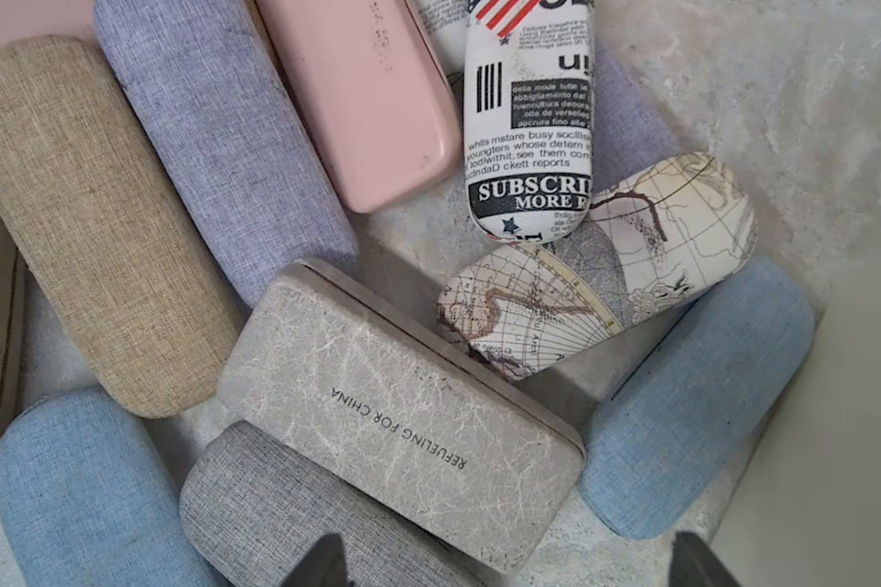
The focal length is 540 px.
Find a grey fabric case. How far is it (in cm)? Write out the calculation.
Location: (340, 376)
Edge pixels: (250, 319), (555, 510)
Size in the image = sqrt((555 - 250)^2 + (510 - 319)^2) = 360 px
True size: about 15.7 cm
Distance from the camera = focal length * true size / size in the image = 540 * 15.7 / 360 = 23.6 cm
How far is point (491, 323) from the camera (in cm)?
26.3
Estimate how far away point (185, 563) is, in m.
0.237
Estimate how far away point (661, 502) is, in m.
0.261
